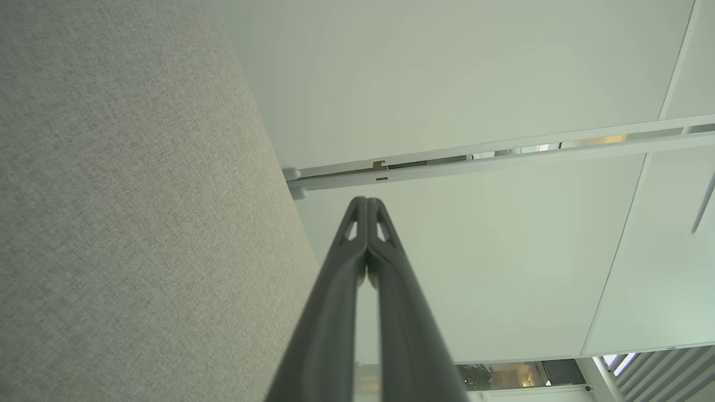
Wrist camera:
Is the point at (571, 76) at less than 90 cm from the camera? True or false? True
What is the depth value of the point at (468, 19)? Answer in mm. 590 mm
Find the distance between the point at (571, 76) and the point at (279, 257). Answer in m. 0.754 m
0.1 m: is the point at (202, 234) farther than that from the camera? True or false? True
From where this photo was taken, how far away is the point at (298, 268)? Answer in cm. 42.4 cm
